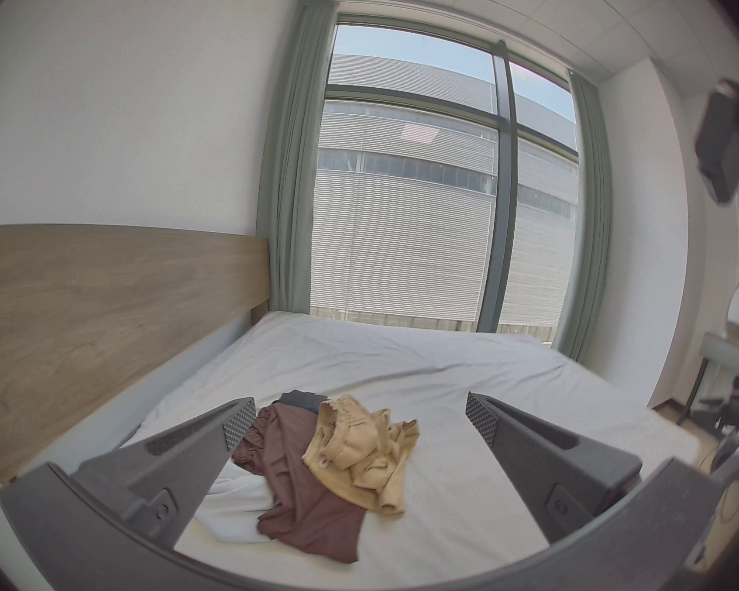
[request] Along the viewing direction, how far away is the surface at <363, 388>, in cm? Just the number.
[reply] 76.1
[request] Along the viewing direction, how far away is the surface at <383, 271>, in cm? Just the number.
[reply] 157.5
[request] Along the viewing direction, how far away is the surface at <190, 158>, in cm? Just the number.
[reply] 57.5
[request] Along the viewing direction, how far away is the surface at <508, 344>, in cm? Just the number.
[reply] 135.9
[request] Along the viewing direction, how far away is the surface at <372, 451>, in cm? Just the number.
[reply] 41.9
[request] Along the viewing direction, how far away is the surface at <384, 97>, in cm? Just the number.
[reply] 129.6
